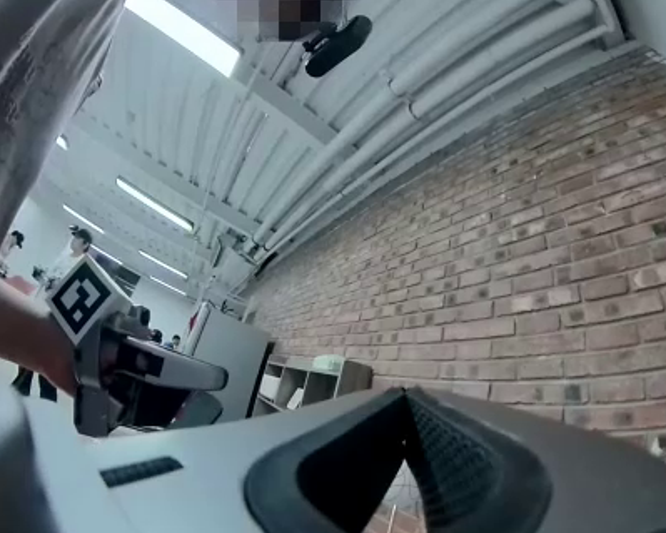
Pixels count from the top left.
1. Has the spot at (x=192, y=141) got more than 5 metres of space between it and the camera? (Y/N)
N
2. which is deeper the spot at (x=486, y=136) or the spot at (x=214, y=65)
The spot at (x=214, y=65)
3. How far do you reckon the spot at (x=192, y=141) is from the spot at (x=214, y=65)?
1.47 metres
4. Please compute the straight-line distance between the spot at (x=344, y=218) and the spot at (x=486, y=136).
1.27 metres
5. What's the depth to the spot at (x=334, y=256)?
1.84 metres
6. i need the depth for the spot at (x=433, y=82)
1.14 metres
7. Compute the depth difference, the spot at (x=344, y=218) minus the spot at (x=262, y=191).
-0.86 metres
